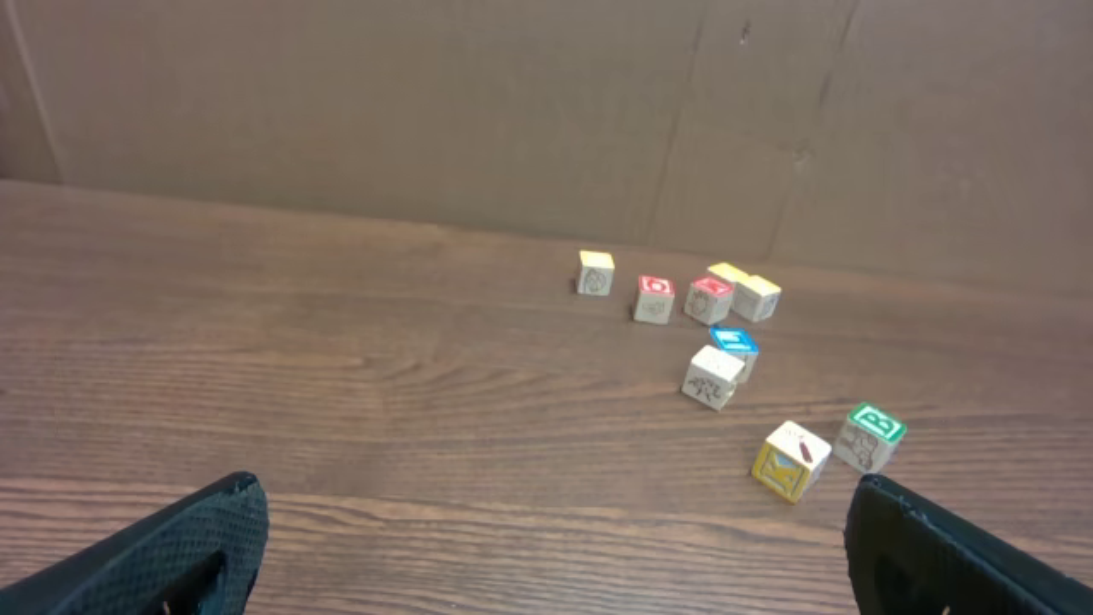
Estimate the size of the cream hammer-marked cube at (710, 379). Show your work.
Real size ≈ 3.9 cm
Endpoints: (700, 402), (723, 353)
Size in pixels = √((723 - 700)² + (402 - 353)²) = 54 px
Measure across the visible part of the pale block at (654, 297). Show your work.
Real size ≈ 3.7 cm
Endpoints: (651, 321), (658, 279)
Size in pixels = √((658 - 651)² + (321 - 279)²) = 43 px
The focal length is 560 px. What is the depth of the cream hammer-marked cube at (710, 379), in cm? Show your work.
Distance = focal length × real size / size in pixels = 560 × 3.9 / 54 = 40.4 cm
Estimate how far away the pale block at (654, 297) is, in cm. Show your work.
Distance = focal length × real size / size in pixels = 560 × 3.7 / 43 = 48.2 cm
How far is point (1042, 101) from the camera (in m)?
0.57
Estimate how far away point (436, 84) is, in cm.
55.0
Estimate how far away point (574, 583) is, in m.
0.26
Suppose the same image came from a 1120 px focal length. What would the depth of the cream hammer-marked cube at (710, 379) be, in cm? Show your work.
Distance = focal length × real size / size in pixels = 1120 × 3.9 / 54 = 80.9 cm
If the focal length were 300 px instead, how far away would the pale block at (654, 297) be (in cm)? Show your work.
Distance = focal length × real size / size in pixels = 300 × 3.7 / 43 = 25.8 cm
